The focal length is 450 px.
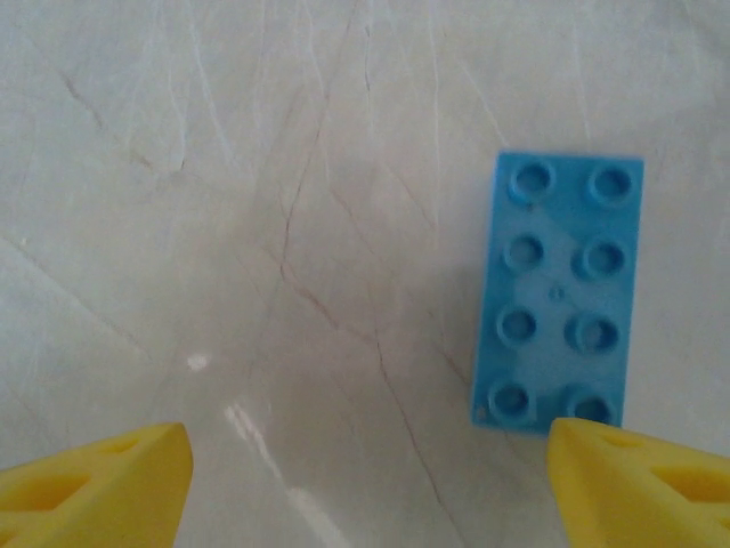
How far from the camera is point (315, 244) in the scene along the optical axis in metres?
0.13

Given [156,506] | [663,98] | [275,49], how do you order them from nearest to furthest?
[156,506] < [663,98] < [275,49]

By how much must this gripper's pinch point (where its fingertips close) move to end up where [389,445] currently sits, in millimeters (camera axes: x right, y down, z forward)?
(7, 11, 29)

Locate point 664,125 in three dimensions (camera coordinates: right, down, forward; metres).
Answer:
(0.079, -0.039, 0.114)

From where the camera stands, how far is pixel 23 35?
0.509ft

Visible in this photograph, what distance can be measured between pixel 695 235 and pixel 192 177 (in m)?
0.14

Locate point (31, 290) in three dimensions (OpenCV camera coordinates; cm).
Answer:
(-10.9, 0.5, 14.8)

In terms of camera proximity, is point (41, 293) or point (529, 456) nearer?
point (529, 456)

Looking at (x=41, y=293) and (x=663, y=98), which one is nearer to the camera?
(x=663, y=98)

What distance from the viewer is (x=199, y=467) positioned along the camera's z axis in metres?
0.13

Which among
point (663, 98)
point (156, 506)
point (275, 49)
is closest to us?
point (156, 506)

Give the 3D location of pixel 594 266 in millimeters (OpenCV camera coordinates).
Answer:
(51, -2, 97)

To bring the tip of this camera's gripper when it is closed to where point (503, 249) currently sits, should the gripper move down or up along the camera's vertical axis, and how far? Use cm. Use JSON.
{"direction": "up", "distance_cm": 4.1}

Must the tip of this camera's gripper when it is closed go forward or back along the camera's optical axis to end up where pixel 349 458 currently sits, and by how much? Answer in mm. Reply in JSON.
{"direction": "forward", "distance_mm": 31}

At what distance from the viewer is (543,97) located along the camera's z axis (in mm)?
121

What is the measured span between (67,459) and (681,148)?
0.15 metres

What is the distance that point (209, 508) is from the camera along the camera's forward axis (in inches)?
5.15

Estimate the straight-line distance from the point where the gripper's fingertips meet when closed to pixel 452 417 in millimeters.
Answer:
36

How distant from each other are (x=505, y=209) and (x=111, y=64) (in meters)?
0.14

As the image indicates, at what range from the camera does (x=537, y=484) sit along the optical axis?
0.11 meters

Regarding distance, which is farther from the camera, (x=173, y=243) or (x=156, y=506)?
(x=173, y=243)

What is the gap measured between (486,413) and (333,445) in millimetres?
47

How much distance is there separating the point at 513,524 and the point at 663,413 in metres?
0.05

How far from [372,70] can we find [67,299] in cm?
12.1

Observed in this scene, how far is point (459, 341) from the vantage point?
0.396 feet

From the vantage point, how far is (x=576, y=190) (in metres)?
0.10

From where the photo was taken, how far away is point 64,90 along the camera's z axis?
0.15 m
